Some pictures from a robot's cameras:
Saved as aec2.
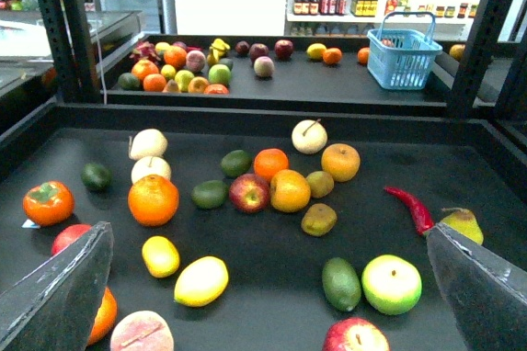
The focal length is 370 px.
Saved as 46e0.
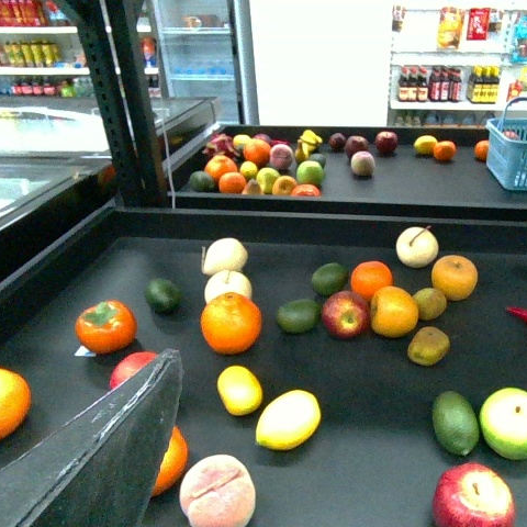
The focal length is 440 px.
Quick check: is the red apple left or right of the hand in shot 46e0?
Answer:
right
